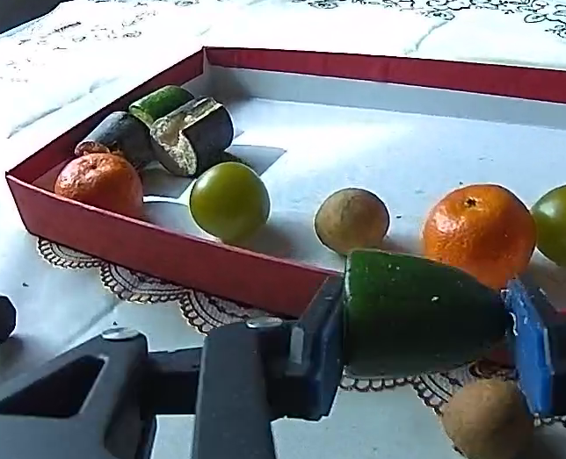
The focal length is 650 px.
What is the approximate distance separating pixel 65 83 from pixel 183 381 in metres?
0.470

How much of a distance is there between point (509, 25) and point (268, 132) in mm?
249

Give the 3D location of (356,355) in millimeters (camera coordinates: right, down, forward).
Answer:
(13, 23, 119)

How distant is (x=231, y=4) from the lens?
0.635 m

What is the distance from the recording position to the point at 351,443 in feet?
0.672

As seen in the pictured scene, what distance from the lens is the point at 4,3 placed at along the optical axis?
3.081 feet

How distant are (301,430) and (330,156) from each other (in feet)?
0.589

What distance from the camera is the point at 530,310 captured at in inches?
4.14

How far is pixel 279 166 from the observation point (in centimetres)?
35.3

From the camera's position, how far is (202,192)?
28.7 centimetres

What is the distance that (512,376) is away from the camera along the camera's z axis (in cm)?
21.3

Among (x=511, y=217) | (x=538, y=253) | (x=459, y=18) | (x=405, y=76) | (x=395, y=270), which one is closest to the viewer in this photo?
(x=395, y=270)

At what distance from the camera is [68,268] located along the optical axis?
304 millimetres

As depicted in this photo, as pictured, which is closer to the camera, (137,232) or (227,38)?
(137,232)

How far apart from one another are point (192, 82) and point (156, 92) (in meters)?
0.052

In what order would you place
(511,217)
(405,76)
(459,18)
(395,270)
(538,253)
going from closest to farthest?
(395,270)
(511,217)
(538,253)
(405,76)
(459,18)

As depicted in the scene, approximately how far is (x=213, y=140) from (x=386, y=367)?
247 millimetres

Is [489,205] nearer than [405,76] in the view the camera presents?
Yes

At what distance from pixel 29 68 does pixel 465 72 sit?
0.404 m

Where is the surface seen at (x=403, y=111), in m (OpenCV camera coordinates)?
(0.071, -0.070, 0.383)

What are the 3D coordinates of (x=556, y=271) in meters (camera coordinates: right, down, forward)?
(0.108, 0.019, 0.248)

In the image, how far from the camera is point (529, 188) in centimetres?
30.1

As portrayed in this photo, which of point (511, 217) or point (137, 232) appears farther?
point (137, 232)
